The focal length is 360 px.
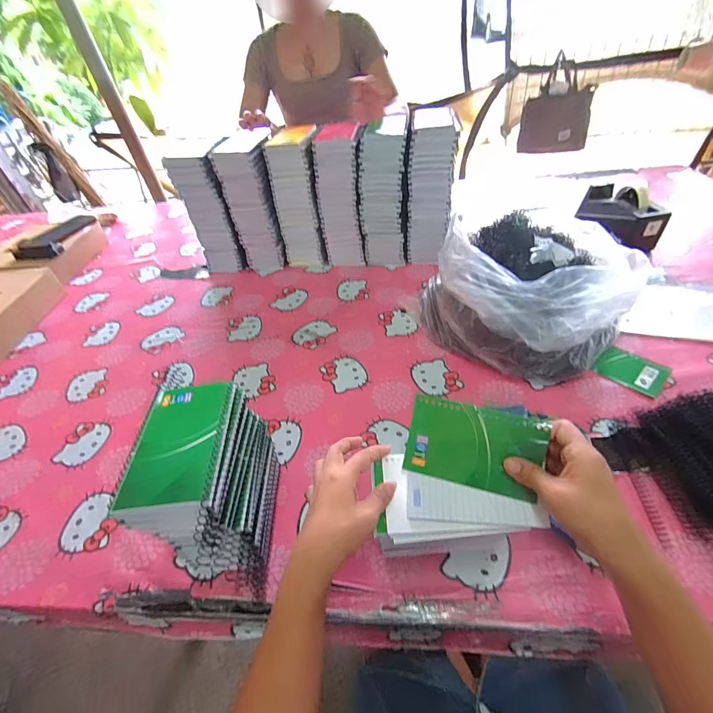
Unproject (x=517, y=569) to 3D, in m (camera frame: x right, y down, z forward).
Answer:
(0.178, 0.235, 0.395)

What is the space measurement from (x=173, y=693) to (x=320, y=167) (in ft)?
4.693

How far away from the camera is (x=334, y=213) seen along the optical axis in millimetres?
816

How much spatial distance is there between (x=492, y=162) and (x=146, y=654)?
7.720 ft

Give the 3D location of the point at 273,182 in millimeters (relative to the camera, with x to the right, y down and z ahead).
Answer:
(-180, -377, 776)

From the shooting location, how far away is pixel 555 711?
0.411 meters

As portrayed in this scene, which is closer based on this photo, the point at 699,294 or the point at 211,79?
the point at 699,294

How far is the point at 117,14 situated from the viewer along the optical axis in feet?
5.320

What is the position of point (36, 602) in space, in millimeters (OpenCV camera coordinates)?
(-376, 289, 420)

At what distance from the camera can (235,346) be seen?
0.715 metres

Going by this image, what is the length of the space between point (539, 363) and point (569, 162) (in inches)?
65.73

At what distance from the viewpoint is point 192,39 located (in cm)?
200.8

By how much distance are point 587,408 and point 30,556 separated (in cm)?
78.6

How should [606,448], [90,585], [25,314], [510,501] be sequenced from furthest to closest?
[25,314], [606,448], [90,585], [510,501]

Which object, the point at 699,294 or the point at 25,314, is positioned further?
the point at 25,314

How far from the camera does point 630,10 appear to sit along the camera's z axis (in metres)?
1.385

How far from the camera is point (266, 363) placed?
0.671 meters

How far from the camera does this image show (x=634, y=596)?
0.271 m

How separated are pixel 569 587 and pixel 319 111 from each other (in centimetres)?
139.4

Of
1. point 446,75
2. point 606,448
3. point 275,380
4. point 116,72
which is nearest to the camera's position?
point 606,448

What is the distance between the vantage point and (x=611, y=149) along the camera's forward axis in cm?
166.7

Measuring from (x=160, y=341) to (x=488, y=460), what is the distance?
0.676m
